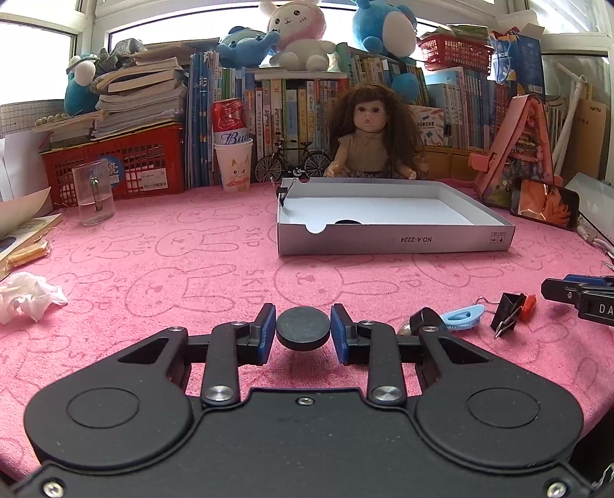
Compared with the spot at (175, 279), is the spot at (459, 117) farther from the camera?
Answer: Yes
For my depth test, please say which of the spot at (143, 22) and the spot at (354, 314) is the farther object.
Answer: The spot at (143, 22)
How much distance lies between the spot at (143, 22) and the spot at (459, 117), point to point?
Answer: 954 mm
